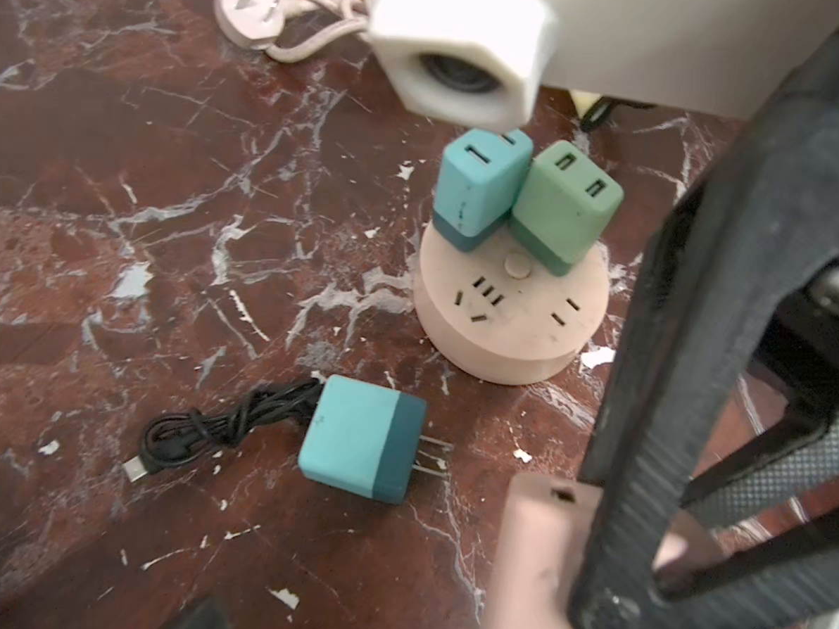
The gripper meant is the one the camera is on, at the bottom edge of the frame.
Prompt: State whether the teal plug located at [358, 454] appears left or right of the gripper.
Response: Left.

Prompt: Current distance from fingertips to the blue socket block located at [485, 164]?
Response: Approx. 17.1 centimeters.

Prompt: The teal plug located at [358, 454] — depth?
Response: Approx. 19.2 centimeters.

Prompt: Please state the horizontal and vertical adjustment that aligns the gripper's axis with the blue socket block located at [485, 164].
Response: 1.2 centimeters right / 6.4 centimeters up.

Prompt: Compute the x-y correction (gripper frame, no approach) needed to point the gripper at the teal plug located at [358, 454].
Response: 4.1 centimeters left / 3.2 centimeters down.

